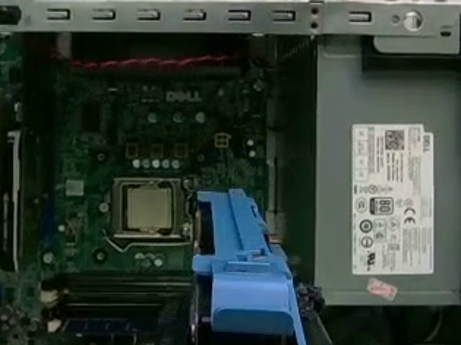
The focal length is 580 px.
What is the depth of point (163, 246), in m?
0.43
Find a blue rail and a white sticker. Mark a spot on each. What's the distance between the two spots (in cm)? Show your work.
Blue rail: at (246, 291), depth ≈ 13.4 cm
White sticker: at (388, 195), depth ≈ 29.8 cm
Gap across the image ≈ 8.5 cm
Depth gap = 29.8 − 13.4 = 16.4 cm
Straight-line distance = √(gap across the image² + depth gap²) = √(8.5² + 16.4²) = 18.5 cm
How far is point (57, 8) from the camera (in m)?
0.28
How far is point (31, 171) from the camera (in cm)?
38.0
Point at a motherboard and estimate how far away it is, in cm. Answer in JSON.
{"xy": [132, 167], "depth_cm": 43.5}
